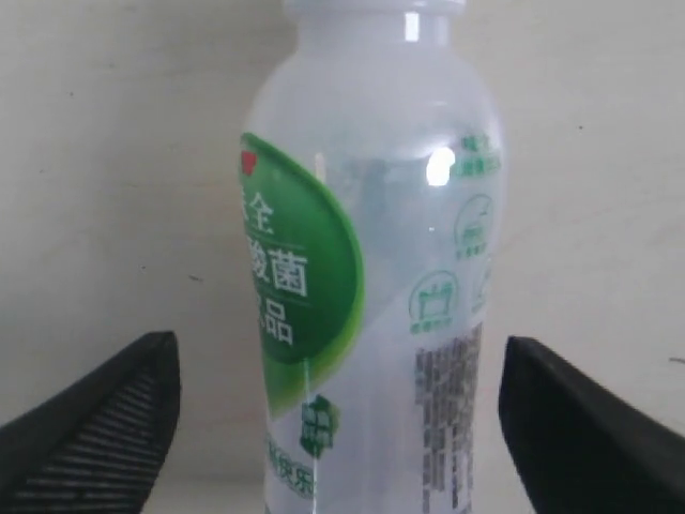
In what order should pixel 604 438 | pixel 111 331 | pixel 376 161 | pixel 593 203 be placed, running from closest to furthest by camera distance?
pixel 604 438
pixel 376 161
pixel 593 203
pixel 111 331

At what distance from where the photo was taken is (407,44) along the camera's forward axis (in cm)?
10.4

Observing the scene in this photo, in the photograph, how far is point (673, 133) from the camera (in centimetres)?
15.4

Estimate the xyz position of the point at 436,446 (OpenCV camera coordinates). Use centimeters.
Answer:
(2.2, 4.8, 12.1)

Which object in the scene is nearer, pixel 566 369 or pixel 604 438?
pixel 604 438

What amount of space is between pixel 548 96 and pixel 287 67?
3.30 inches

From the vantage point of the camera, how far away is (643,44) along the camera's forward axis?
0.15 metres

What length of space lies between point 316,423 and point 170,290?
0.08 m

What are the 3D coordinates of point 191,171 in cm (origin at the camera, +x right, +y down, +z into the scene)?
(-4.7, -1.9, 16.5)

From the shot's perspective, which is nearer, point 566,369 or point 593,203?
point 566,369

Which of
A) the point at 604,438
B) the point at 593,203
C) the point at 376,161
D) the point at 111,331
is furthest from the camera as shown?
the point at 111,331

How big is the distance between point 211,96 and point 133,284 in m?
0.07

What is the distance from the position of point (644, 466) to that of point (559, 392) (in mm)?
23

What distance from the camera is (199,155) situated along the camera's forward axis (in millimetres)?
164

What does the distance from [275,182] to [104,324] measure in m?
0.11

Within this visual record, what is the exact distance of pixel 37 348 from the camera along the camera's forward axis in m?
0.18

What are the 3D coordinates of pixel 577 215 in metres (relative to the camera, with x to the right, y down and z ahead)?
(0.072, -0.005, 0.162)

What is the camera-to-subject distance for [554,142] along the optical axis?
0.16m

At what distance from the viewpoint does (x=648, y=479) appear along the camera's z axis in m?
0.07

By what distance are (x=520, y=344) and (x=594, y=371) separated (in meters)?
0.08

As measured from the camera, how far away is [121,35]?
0.512 ft

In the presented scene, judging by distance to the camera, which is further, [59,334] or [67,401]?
[59,334]

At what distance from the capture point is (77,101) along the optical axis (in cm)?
16.2
